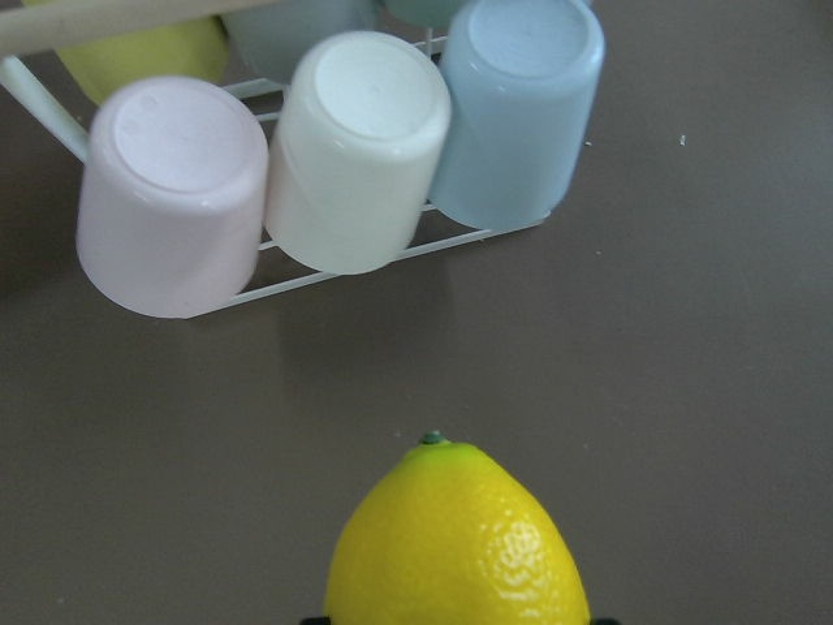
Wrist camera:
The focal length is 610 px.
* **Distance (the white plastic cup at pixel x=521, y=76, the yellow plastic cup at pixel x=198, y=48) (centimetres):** 15
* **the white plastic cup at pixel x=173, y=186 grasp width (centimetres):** 6
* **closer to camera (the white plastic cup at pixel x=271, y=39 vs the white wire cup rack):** white wire cup rack
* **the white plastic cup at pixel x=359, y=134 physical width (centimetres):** 6
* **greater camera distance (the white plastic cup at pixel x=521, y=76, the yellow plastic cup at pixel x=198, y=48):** yellow plastic cup
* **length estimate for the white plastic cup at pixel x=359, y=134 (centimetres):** 10
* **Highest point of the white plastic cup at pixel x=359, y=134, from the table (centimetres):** 17
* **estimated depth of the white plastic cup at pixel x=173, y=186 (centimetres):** 20
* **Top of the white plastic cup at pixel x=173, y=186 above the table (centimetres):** 17
